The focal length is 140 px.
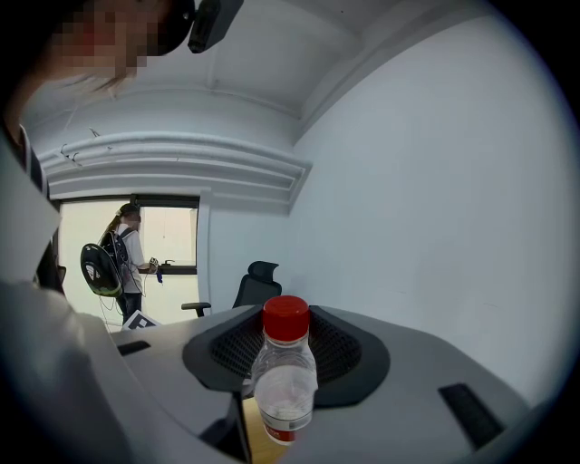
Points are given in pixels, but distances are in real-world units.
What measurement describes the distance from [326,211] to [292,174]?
2.192 ft

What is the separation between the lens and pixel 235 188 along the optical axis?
142.2 cm

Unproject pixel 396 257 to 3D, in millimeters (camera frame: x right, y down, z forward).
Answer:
(548, 104, 599)

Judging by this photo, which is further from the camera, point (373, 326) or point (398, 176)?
point (398, 176)

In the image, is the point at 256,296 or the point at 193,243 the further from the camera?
the point at 193,243

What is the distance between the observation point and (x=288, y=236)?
1.662 metres

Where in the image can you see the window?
[162, 236]

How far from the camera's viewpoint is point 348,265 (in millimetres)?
885

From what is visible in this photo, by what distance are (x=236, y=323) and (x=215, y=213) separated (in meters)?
1.498

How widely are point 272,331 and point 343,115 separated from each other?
137.5 cm

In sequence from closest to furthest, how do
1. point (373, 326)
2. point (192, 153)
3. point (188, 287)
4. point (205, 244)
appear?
point (373, 326) → point (192, 153) → point (205, 244) → point (188, 287)

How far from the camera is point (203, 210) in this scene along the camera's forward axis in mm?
1262

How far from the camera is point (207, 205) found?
50.22 inches

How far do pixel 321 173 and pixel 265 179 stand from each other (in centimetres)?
72.9

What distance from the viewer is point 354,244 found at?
0.844m

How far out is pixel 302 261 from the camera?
1.388 meters

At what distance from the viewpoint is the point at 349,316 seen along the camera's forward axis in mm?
80

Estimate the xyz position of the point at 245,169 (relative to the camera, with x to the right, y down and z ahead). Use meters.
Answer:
(-0.496, -0.748, 1.384)
